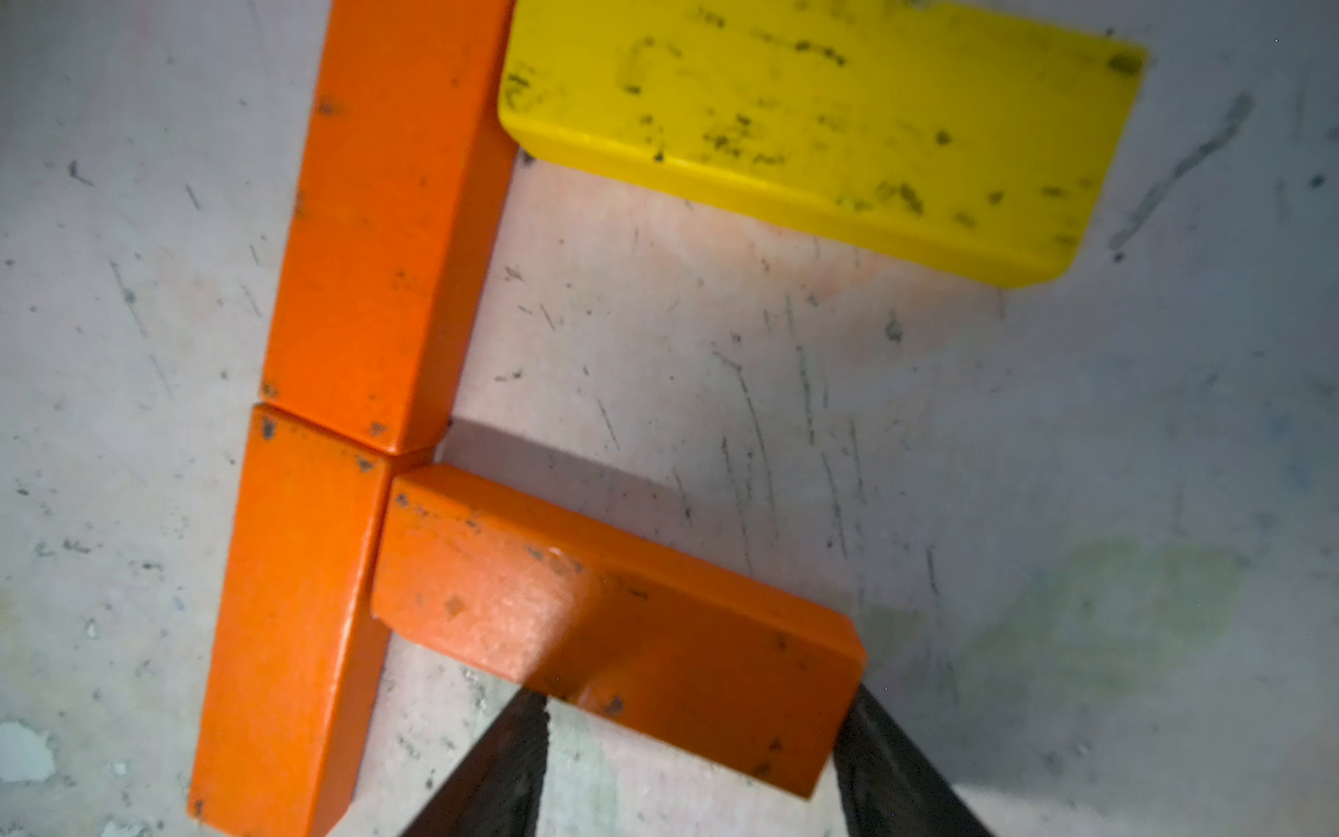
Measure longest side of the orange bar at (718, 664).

Approximately 88 mm.

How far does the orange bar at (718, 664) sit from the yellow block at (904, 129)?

Close to 86 mm.

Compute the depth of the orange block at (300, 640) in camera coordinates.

95 mm or so.

